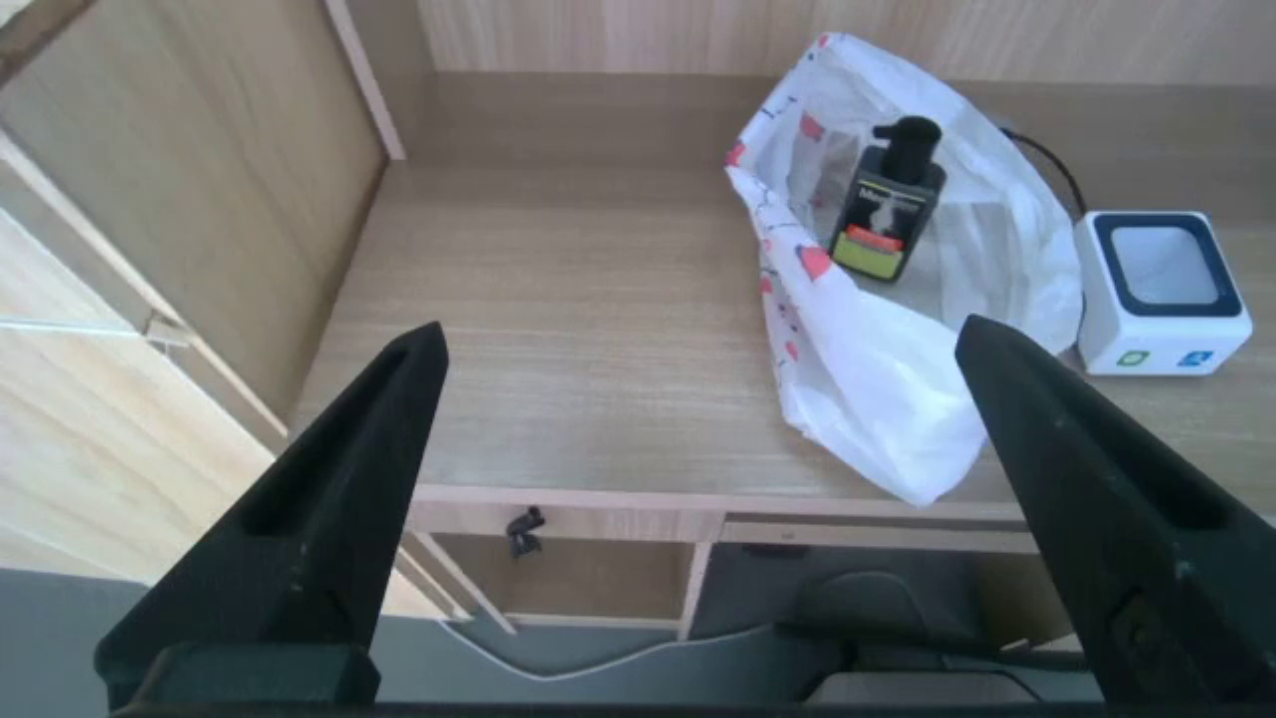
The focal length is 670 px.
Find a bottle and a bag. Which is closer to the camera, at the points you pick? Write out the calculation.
Bottle: at (898, 182), depth ≈ 45.2 cm
Bag: at (874, 397), depth ≈ 39.2 cm
Depths: 39.2 < 45.2
Closer to the camera: bag
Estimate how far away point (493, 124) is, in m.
0.636
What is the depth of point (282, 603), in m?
0.073
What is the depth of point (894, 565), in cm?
108.6
